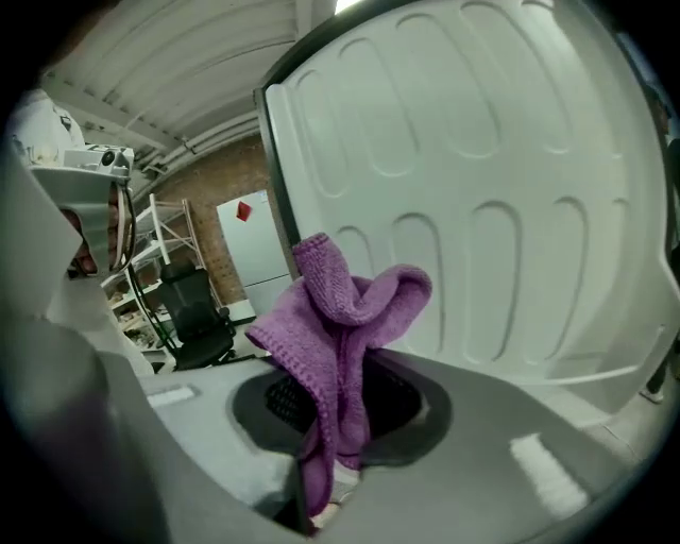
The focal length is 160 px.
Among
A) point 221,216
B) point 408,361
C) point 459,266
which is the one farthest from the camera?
point 221,216

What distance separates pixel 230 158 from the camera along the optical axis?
1.41 m

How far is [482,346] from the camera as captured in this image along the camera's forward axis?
0.11 m

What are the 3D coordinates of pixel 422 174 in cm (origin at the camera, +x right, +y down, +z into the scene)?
(5.4, -6.6, 9.6)

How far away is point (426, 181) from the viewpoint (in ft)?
0.32

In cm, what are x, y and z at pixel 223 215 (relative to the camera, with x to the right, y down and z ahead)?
(-100.8, -44.1, 110.5)

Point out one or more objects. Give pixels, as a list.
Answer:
- purple cloth (343,313)

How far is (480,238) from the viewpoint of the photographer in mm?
90

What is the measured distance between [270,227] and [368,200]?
1.28 meters

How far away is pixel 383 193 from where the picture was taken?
0.12m

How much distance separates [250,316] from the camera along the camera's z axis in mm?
1841

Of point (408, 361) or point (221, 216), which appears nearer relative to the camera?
point (408, 361)

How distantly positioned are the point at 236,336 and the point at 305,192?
2.06 metres

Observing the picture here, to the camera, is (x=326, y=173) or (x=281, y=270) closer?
(x=326, y=173)

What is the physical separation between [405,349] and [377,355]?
96 mm

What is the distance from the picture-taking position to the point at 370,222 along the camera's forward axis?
5.16 inches

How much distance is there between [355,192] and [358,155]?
0.03 metres

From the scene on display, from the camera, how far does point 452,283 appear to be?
0.366ft
